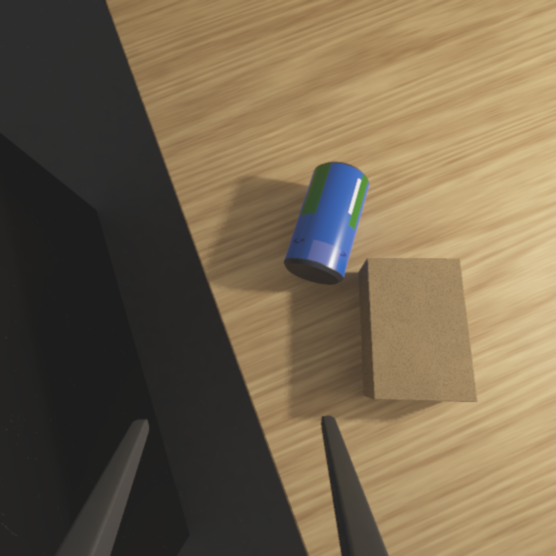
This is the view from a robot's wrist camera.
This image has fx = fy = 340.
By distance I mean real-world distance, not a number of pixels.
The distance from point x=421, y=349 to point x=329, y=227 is 15 cm.
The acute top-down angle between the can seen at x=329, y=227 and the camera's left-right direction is 72°.
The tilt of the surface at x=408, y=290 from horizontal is 0°.
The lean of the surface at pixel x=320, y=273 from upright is 1°.
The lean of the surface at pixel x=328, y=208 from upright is 85°.
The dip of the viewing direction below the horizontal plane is 75°.
